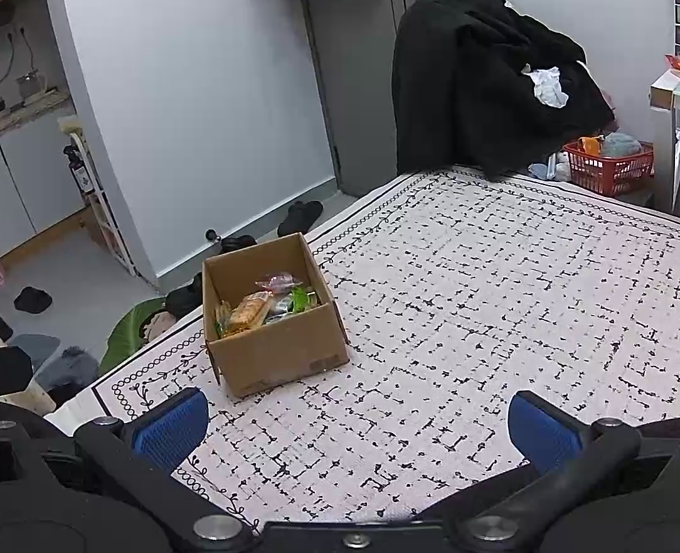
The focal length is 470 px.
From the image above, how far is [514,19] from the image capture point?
0.894 m

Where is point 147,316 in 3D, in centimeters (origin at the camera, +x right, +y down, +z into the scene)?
(-67.2, 13.8, 153.0)

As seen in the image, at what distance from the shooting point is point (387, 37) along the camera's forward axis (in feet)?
4.802

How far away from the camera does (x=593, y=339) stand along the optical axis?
486 millimetres

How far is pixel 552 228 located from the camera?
2.295 ft

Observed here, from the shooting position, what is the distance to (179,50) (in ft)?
4.563

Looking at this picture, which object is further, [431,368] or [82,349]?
[82,349]

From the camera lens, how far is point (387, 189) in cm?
91.8

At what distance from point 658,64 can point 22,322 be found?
93.67 inches

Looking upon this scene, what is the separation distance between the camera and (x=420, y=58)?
32.99 inches

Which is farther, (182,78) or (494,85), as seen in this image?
(182,78)

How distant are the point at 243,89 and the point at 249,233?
1.837ft

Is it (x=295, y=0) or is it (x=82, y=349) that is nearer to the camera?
(x=82, y=349)

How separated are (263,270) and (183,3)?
46.97 inches

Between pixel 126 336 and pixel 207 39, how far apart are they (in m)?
1.057

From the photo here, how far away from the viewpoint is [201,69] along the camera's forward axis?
147.1 cm

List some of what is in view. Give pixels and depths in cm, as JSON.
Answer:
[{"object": "cloth", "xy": [500, 306], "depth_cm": 58.3}, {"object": "snacks", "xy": [265, 306], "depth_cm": 60.9}]

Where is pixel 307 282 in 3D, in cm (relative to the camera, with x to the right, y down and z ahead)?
(-4.9, 0.9, 70.6)
